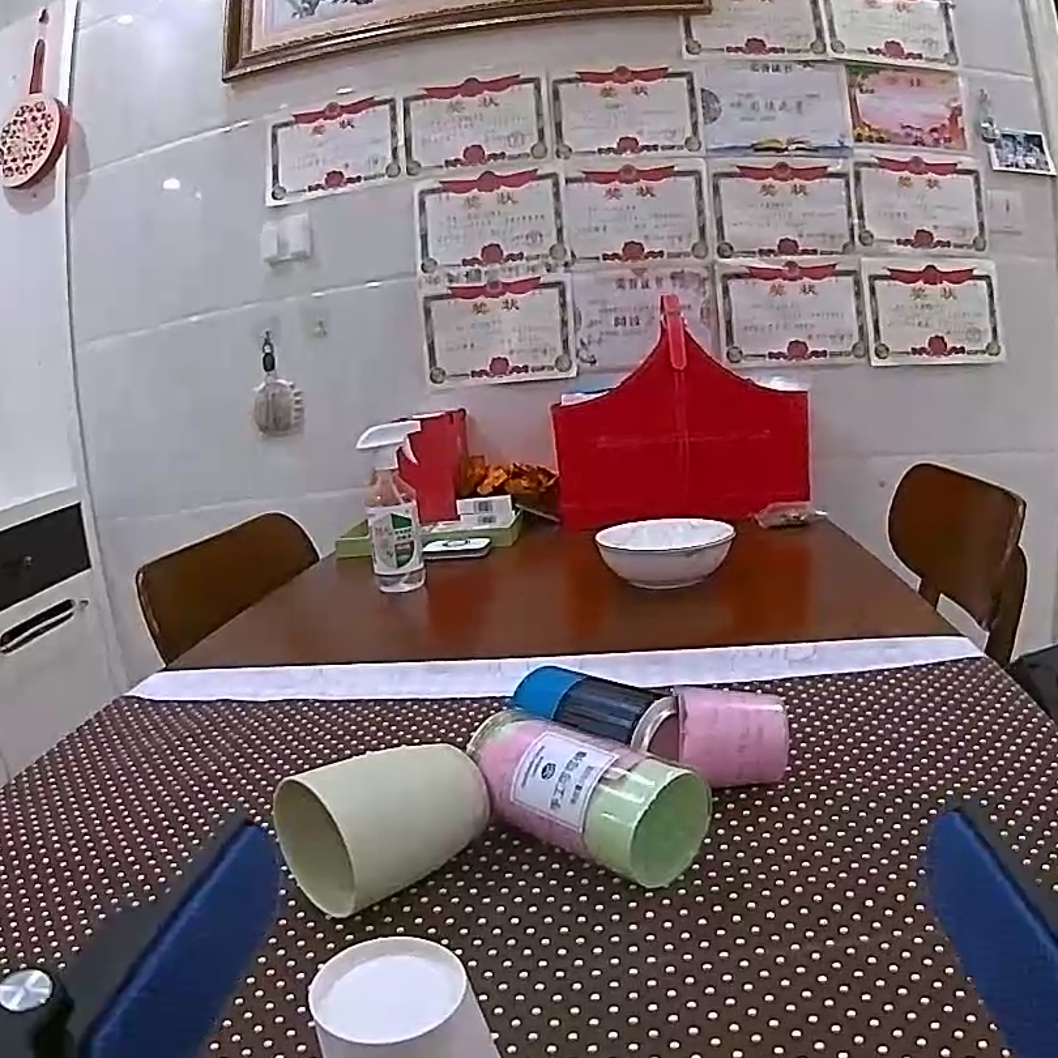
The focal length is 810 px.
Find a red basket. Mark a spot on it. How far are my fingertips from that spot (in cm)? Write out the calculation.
Where the fingertips would meet: at (609, 813), depth ≈ 12.9 cm
Red basket: at (683, 451), depth ≈ 126.1 cm
Forward = object depth − fingertip depth = 126.1 − 12.9 = 113.2 cm
Right of the fingertips ≈ 12.7 cm
Down from the fingertips ≈ -25.7 cm
Straight-line distance = √(forward² + right² + down²) = √(113.2² + 12.7² + (-25.7)²) = 116.8 cm
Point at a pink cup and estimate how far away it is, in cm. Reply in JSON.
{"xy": [736, 736], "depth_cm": 47.2}
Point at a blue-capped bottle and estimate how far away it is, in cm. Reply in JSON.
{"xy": [585, 703], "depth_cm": 49.9}
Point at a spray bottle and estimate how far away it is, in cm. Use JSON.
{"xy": [396, 516], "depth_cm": 100.1}
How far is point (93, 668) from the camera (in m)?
1.517
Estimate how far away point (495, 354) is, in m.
1.430
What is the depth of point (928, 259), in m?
1.345
